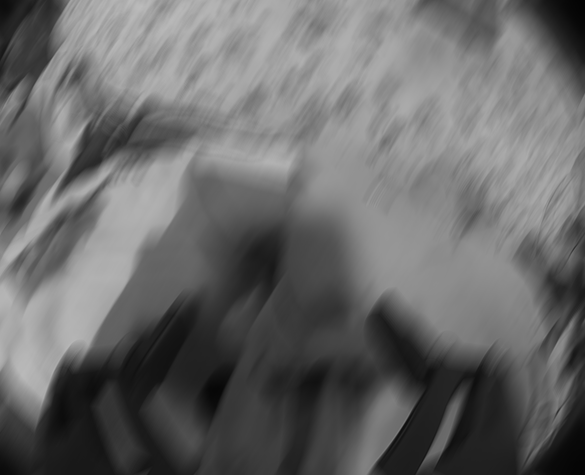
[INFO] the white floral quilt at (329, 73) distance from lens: 209 mm
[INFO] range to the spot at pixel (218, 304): 125 mm
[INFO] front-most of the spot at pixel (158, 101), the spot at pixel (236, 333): The spot at pixel (236, 333)
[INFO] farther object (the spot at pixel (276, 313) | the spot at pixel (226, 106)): The spot at pixel (226, 106)
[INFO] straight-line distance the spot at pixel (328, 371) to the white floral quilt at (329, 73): 287 mm
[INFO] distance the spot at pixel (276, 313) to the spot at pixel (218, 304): 38 mm
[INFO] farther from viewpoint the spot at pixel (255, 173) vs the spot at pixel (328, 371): The spot at pixel (255, 173)
